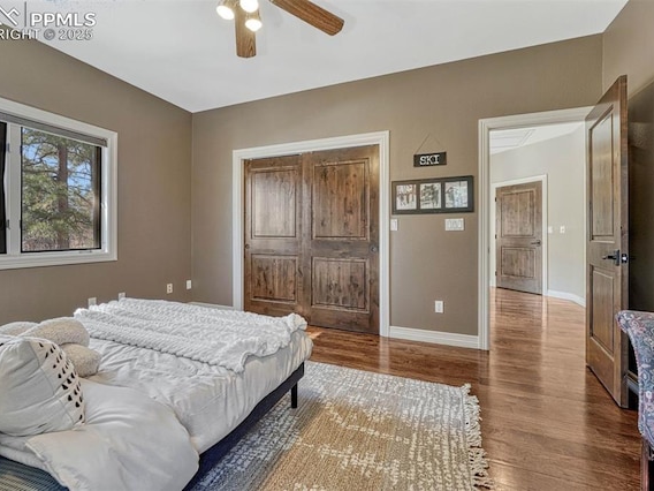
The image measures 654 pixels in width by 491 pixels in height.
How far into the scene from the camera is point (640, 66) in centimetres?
220

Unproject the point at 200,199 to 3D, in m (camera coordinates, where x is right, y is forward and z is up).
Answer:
(-1.71, 4.37, 0.62)

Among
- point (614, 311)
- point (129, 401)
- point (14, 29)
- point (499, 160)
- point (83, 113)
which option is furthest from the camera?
point (499, 160)

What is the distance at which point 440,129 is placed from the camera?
3.20 m

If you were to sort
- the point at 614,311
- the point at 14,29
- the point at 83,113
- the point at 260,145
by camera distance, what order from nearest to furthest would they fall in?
the point at 614,311 → the point at 14,29 → the point at 83,113 → the point at 260,145

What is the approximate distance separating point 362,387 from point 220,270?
107 inches

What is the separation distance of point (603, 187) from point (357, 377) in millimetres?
2222

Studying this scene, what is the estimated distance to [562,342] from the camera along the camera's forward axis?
3200mm

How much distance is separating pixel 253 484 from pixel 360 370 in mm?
1301

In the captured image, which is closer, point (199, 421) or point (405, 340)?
point (199, 421)

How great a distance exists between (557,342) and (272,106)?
397 centimetres

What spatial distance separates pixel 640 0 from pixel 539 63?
0.73m

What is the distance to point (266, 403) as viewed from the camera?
157 cm

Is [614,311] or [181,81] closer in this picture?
[614,311]

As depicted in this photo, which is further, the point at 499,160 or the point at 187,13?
the point at 499,160

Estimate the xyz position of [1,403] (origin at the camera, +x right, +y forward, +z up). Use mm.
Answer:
(-805, 785, -391)

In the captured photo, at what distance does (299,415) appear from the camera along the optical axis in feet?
6.19

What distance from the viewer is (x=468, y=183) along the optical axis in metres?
3.08

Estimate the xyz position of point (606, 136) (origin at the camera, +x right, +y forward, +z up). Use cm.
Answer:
(193, 229, 75)

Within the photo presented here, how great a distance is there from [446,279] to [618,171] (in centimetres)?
153

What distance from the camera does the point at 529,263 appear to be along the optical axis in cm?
596

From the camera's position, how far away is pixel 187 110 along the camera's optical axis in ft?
14.0

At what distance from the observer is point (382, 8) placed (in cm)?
239
